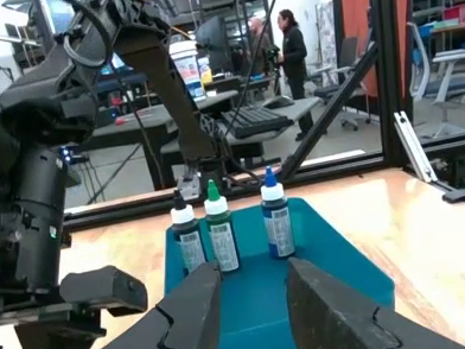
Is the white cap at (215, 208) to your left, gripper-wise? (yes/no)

yes

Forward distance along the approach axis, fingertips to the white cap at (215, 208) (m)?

0.348

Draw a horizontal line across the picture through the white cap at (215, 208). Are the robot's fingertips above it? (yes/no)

no

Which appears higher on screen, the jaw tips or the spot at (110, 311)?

the jaw tips

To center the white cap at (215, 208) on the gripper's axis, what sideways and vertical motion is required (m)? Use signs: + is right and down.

(-0.011, 0.114)

